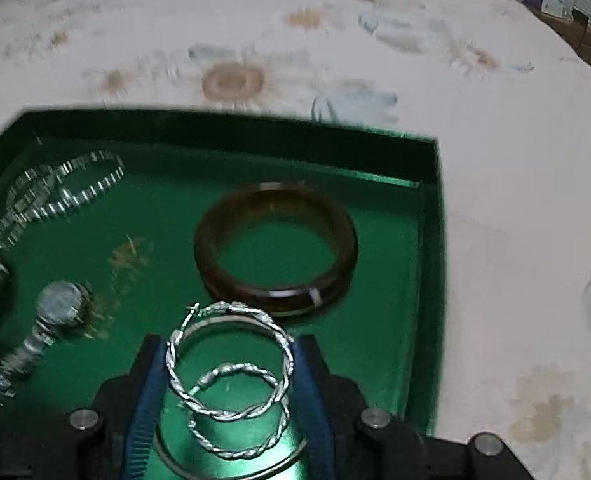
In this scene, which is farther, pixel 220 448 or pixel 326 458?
pixel 220 448

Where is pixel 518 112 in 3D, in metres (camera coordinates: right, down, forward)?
(0.203, -0.111, 0.293)

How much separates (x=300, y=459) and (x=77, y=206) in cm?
19.0

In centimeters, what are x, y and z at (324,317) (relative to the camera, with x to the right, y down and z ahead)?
(1.3, 3.3, 16.8)

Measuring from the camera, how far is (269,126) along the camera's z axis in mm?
218

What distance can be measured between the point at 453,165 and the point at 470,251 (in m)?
0.071

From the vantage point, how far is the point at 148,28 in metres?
0.425

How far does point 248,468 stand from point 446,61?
15.53 inches

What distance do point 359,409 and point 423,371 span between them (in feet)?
0.195

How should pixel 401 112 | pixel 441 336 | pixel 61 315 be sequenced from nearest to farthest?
1. pixel 441 336
2. pixel 61 315
3. pixel 401 112

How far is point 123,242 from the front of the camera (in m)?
0.194

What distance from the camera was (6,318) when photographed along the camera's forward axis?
0.523ft

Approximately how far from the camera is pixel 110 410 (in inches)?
2.95

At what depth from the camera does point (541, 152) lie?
0.250 m

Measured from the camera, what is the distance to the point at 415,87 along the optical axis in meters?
0.307

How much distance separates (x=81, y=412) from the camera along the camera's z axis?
6.9 cm

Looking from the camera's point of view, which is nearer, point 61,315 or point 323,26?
point 61,315

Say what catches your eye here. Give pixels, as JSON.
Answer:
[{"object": "twisted bangle", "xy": [230, 360]}]
